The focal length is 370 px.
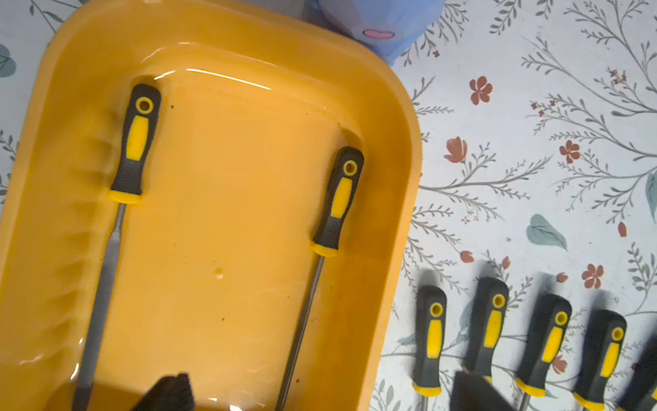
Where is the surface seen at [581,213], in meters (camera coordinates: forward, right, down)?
(0.253, 0.170, 0.004)

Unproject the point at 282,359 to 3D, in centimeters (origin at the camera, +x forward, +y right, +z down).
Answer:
(22.6, -2.8, 8.7)

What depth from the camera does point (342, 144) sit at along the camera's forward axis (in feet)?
0.731

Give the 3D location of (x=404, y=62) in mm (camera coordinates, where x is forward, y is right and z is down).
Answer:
(228, 47, -84)

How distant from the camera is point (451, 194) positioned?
0.239m

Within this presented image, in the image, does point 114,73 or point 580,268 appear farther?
point 580,268

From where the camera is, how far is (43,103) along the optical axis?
0.462 feet

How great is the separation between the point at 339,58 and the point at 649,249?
0.255 meters

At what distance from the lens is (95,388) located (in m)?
0.211

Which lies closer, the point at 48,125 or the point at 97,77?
the point at 48,125

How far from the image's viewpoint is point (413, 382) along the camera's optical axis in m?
0.236

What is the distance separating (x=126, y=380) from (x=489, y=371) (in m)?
0.219

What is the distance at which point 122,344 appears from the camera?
0.211m

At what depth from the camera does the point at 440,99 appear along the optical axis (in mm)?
233

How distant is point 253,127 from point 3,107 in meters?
0.137

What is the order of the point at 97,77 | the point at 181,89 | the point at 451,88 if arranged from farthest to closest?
the point at 451,88, the point at 181,89, the point at 97,77

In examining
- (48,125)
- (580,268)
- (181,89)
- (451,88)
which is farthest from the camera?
(580,268)

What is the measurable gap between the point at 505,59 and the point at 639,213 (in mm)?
138

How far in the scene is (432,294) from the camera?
227 millimetres

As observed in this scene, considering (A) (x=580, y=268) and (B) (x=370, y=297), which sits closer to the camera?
(B) (x=370, y=297)

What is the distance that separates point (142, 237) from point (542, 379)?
0.851ft

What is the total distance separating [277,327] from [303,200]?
0.241ft

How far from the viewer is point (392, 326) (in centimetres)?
23.7
